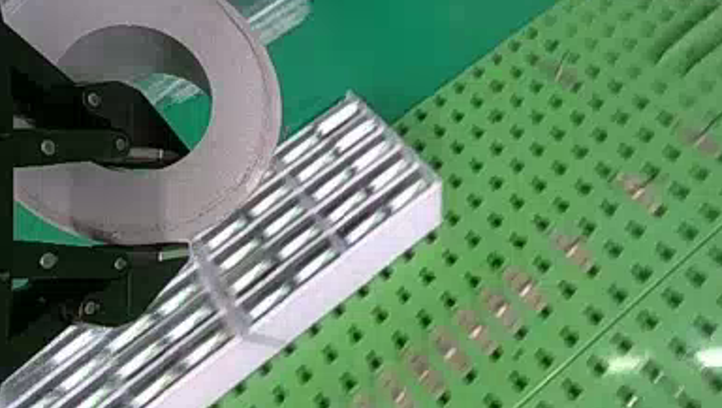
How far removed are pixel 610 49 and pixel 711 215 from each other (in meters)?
0.356

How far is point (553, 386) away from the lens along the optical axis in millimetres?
572

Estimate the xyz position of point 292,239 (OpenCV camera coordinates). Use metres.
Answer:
(-0.096, 0.050, 0.565)

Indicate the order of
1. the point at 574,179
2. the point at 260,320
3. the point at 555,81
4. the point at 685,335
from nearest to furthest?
1. the point at 260,320
2. the point at 685,335
3. the point at 574,179
4. the point at 555,81

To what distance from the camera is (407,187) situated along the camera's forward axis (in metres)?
0.576

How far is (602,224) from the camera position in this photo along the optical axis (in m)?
0.652

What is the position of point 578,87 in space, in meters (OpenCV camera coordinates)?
(0.409, -0.220, 0.769)

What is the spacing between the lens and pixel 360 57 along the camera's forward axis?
0.621 m

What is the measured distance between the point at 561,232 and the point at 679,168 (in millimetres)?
225

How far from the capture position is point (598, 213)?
661 mm

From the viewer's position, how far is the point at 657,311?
58.9 cm

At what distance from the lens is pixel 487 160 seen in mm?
733

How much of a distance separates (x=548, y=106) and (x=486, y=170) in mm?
177

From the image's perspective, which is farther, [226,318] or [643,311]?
[643,311]

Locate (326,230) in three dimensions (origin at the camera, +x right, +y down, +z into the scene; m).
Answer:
(-0.048, 0.036, 0.562)

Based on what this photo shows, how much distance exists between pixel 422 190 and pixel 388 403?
0.318m

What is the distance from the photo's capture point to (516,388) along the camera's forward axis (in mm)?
579

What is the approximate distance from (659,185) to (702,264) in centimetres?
13.5

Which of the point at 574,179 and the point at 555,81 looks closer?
the point at 574,179

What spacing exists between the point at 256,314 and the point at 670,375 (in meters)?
0.564

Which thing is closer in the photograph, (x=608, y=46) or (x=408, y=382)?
(x=408, y=382)

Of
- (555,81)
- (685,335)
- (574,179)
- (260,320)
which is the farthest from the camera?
(555,81)

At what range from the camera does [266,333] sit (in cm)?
56.1
